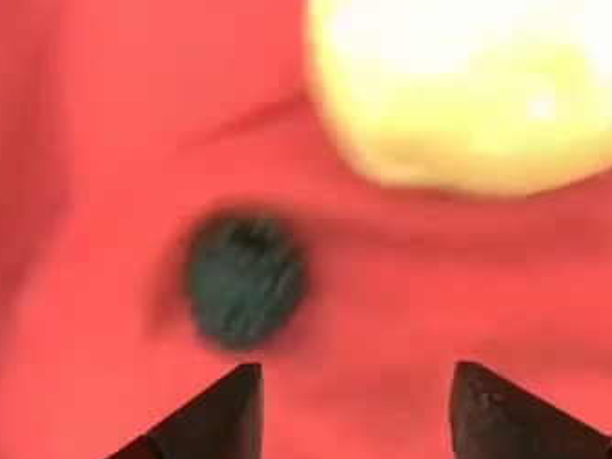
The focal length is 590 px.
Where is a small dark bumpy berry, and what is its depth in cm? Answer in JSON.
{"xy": [246, 281], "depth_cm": 11.8}
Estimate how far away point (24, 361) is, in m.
0.135
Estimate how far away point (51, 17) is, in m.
0.125
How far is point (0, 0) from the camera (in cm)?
12.6
